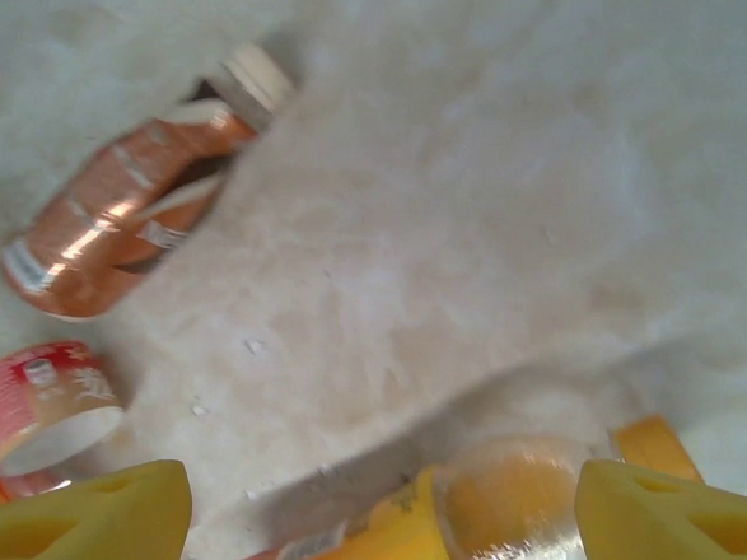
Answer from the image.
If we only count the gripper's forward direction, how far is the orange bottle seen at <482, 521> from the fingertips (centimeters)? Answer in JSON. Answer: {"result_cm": 5.4}
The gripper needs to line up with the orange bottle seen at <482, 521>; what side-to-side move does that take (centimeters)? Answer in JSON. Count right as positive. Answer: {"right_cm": 3.5}
